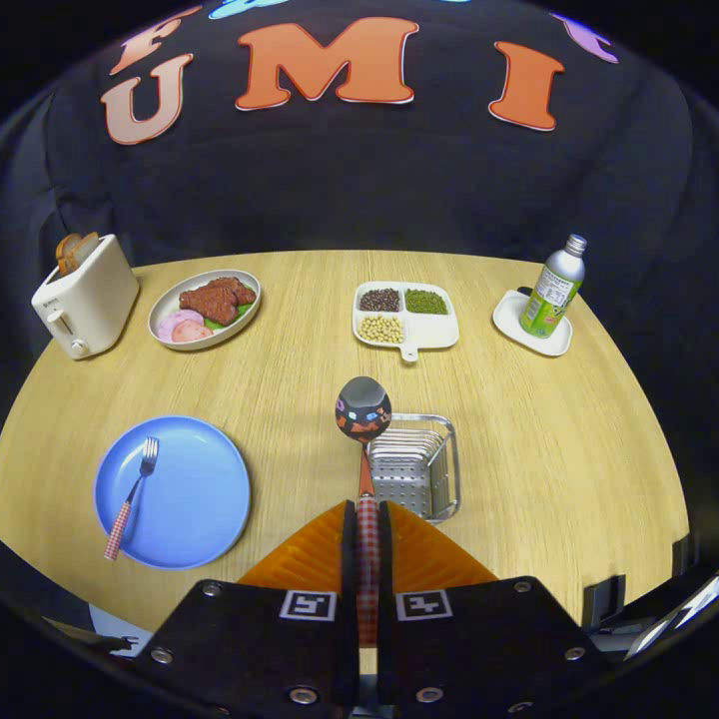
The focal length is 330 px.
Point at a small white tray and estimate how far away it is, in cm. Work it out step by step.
Location: (432, 333)
Edges: (353, 322), (456, 322)
Size in the image = 456 − 353 = 103 px
True size ≈ 14.8 cm
Distance from the camera = focal length × true size ÷ size in the image = 330 × 14.8 ÷ 103 = 47.4 cm
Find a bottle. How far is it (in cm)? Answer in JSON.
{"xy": [561, 278], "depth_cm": 34.2}
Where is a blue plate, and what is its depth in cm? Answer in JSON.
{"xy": [188, 515], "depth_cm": 26.8}
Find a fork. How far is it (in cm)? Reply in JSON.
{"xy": [153, 442], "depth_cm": 31.7}
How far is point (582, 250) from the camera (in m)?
0.302
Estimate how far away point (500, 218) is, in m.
0.598
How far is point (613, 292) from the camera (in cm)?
67.2
